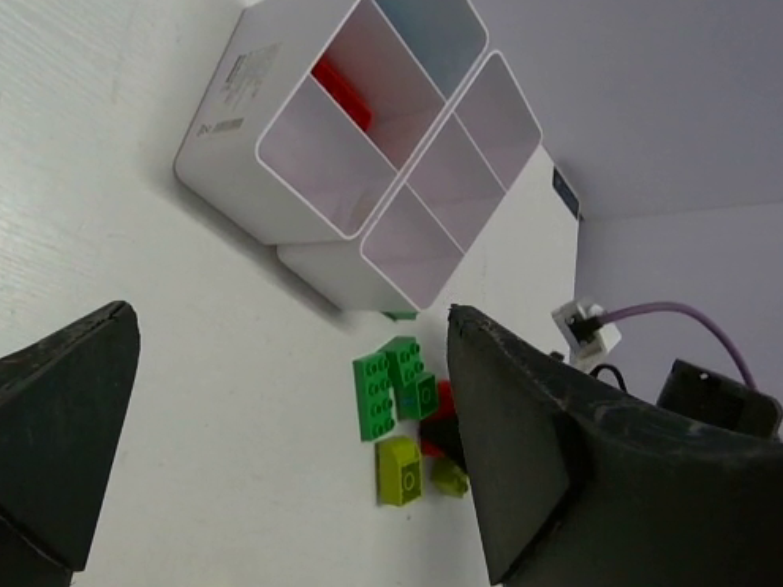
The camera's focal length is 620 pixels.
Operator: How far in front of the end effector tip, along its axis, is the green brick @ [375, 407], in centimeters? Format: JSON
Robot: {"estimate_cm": 12.7}
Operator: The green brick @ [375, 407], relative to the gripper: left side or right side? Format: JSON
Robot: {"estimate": "right"}
